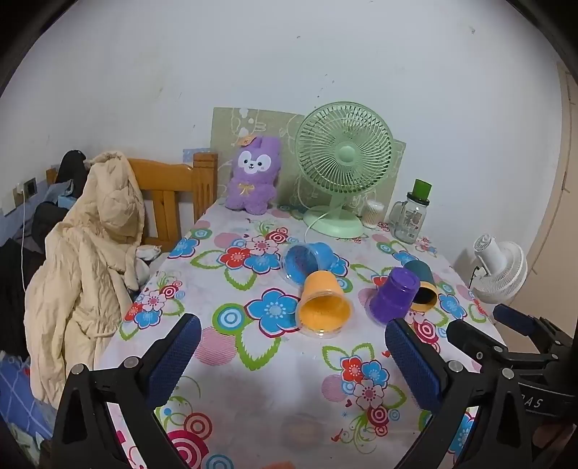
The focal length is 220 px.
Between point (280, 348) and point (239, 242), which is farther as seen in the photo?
point (239, 242)

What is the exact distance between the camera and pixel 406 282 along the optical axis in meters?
0.292

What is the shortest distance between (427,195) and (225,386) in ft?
2.101

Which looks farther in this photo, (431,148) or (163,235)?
(163,235)

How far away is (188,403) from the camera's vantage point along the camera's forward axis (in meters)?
0.178

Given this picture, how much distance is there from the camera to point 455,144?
1.810ft

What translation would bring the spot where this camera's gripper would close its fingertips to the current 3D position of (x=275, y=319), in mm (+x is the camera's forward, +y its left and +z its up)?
(176, 22, -61)

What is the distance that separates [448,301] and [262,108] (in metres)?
0.691

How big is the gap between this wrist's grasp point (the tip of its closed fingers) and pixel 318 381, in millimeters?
159

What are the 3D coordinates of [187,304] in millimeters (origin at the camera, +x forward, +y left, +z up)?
(298, 154, -78)

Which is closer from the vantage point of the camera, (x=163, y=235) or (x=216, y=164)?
(x=216, y=164)

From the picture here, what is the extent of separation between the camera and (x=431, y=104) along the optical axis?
19.33 inches

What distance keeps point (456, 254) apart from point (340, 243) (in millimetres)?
661

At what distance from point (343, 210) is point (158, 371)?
65.5cm

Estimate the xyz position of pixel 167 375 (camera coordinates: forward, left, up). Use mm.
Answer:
(71, 51, -51)

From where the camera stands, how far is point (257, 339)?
0.272 m

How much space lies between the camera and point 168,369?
73mm

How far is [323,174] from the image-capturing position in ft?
1.474

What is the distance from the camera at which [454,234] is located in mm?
735

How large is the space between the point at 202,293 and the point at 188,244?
15.6cm

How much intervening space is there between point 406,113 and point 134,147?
903 millimetres

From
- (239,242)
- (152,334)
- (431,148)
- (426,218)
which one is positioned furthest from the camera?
(426,218)

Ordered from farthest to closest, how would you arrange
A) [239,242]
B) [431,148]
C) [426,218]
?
[426,218], [431,148], [239,242]

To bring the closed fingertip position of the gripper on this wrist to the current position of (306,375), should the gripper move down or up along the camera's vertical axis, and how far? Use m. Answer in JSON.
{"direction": "down", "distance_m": 0.113}

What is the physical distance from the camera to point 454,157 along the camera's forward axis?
57.8 centimetres

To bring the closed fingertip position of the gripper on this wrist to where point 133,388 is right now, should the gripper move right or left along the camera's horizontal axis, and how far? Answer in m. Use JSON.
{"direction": "left", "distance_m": 0.054}

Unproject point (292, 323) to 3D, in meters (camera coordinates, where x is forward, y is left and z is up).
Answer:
(0.306, -0.002, -0.101)
